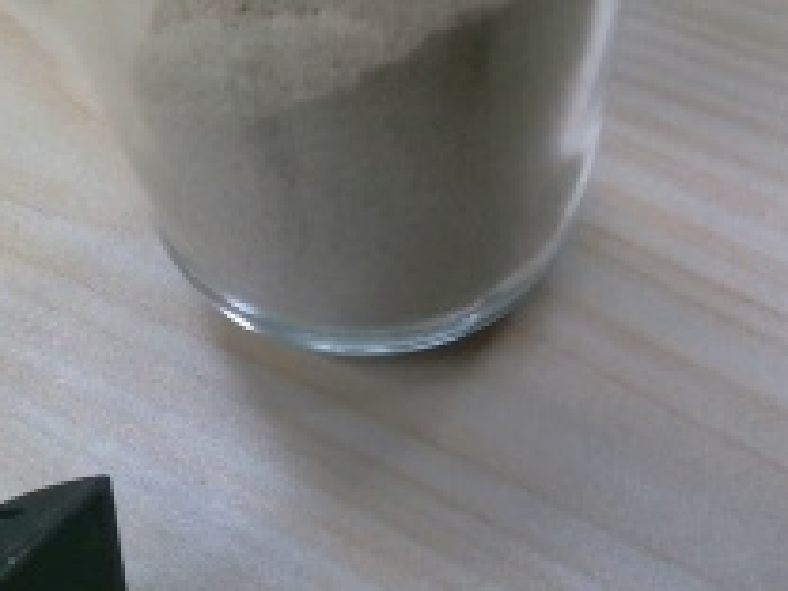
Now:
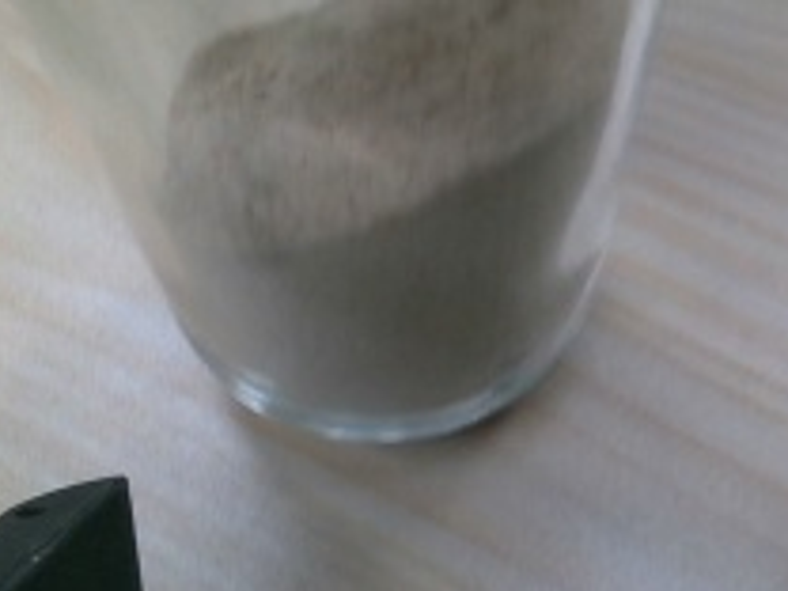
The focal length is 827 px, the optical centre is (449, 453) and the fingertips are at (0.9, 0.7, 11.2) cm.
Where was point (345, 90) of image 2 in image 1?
out of view
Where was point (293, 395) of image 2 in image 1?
[278, 303]
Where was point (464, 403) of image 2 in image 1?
[450, 316]
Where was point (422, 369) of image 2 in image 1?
[407, 274]
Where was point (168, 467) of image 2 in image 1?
[149, 392]
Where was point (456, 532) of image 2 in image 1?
[448, 452]
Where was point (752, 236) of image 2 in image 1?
[736, 167]
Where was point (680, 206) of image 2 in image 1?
[663, 139]
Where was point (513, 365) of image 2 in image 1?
[498, 276]
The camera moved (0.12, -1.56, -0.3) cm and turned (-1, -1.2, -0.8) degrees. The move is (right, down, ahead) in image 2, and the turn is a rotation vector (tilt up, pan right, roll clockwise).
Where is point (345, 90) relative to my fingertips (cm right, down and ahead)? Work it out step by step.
Match in image 1: out of view, so can't triangulate
Depth by eye ≈ 7.8 cm
Right of the camera = (x − centre x) × depth ÷ focal length = (345 − 449) × 7.8 ÷ 827 = -1.0 cm
Down from the camera = (y − centre y) × depth ÷ focal length = (90 − 453) × 7.8 ÷ 827 = -3.4 cm
From the fingertips = (right, down, depth) − fingertips = (-1.0, -3.4, 7.8) − (0.9, 0.7, 11.2) = (-1.9, -4.1, -3.4) cm
If I closed now, would that point be between the fingertips? no
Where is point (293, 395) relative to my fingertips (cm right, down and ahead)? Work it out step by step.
Match in image 1: (278, 303)
Lens distortion: small
Corrected for the turn = (278, 303) rotated by (1, 1.2, 0.8) degrees = (298, 286)
Parallax in y = 286 − 395 = -109 px
Pixels from centre = 286 − 453 = -167 px
Depth = (focal length × move down − pixels from centre × move ahead) ÷ parallax = (827 × (-1.56) − (-167) × (-0.3)) ÷ (-109) = (-1290.12 − 50.1) ÷ (-109) = -1340.22 ÷ (-109) = 12.3 cm
Right of the camera = (x − centre x) × depth ÷ focal length = (293 − 449) × 12.3 ÷ 827 = -2.3 cm
Down from the camera = (y − centre y) × depth ÷ focal length = (395 − 453) × 12.3 ÷ 827 = -0.9 cm
From the fingertips = (right, down, depth) − fingertips = (-2.3, -0.9, 12.3) − (0.9, 0.7, 11.2) = (-3.2, -1.6, 1.1) cm
If I closed now, would that point be between the fingertips? maybe
